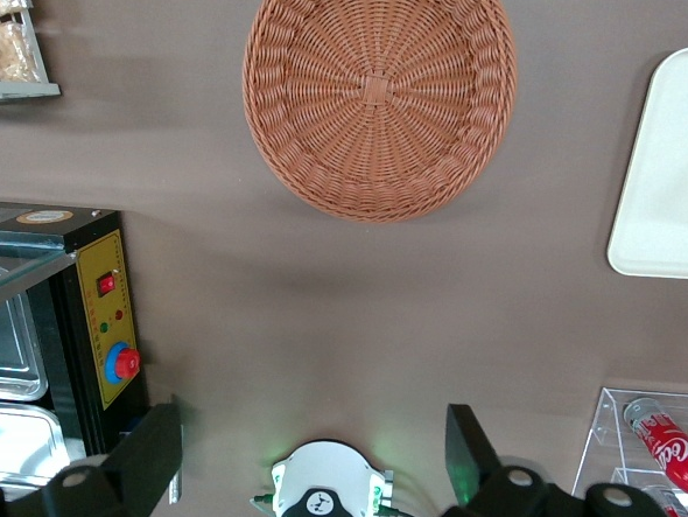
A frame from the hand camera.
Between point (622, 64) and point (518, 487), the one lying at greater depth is point (622, 64).
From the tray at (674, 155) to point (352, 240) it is 0.398m.
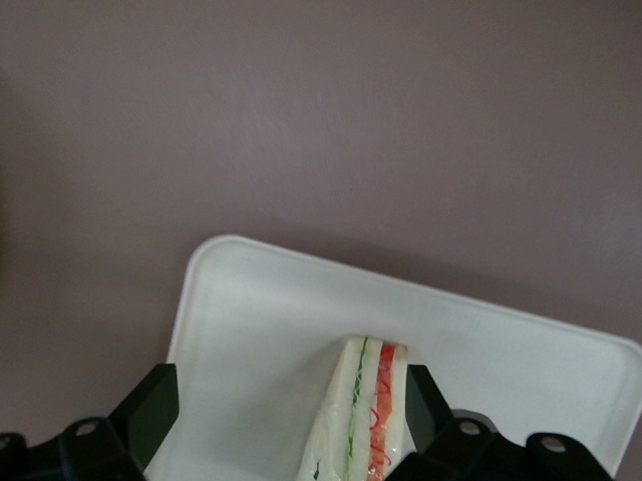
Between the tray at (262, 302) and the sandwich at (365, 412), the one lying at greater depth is the tray.
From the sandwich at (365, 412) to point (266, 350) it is 0.094m.
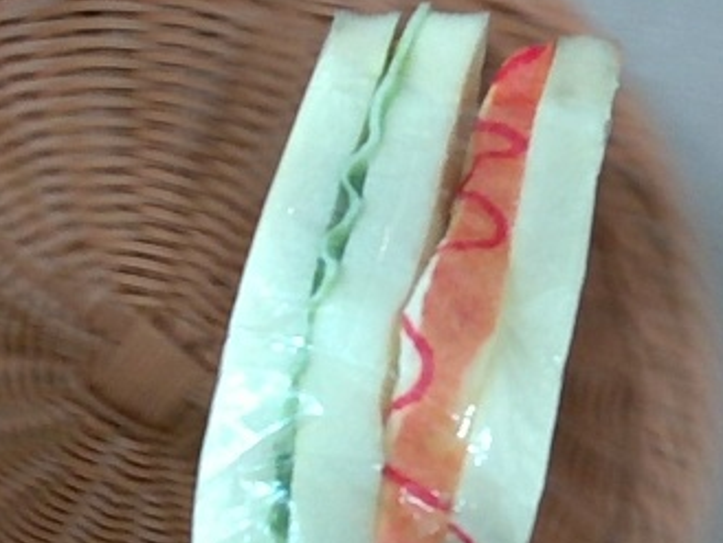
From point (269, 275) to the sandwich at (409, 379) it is 0.025m.
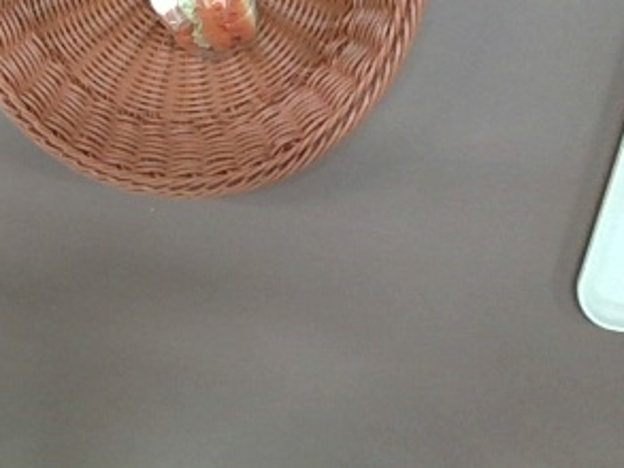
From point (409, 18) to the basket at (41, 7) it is 0.238m.
